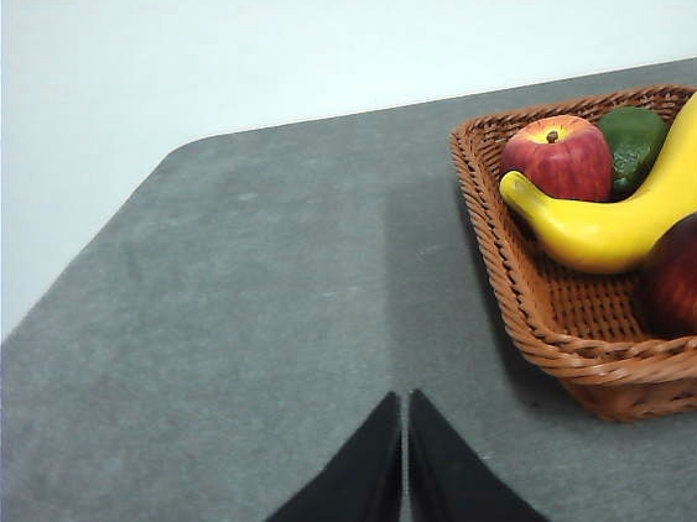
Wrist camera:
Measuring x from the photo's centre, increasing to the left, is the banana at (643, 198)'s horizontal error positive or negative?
Negative
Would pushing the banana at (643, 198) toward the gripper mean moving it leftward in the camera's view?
Yes
